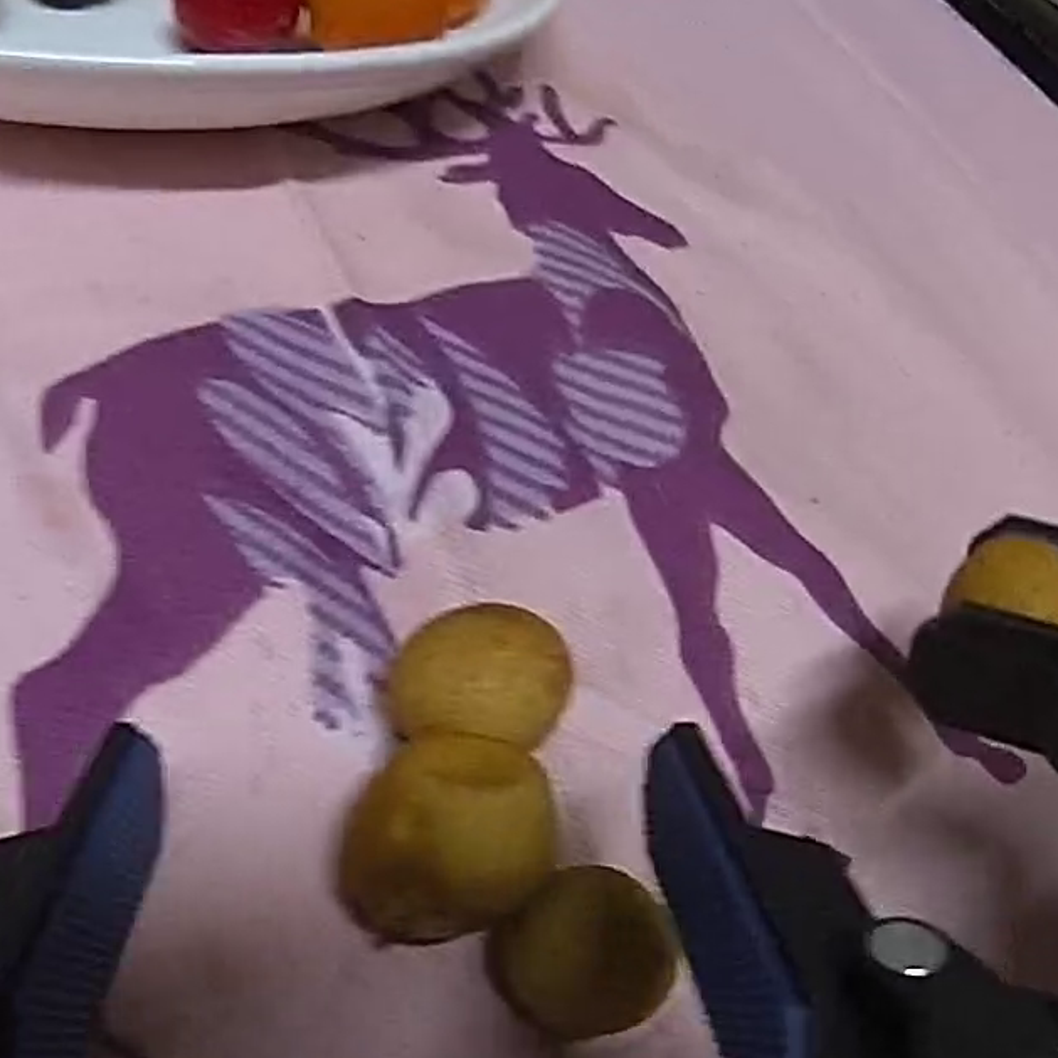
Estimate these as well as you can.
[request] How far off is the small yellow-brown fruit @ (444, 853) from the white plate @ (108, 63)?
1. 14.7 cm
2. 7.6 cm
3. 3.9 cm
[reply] 1
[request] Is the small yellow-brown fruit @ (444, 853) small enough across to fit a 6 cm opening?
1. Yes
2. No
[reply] 1
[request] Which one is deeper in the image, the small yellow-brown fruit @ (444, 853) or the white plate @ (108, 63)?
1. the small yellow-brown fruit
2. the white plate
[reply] 2
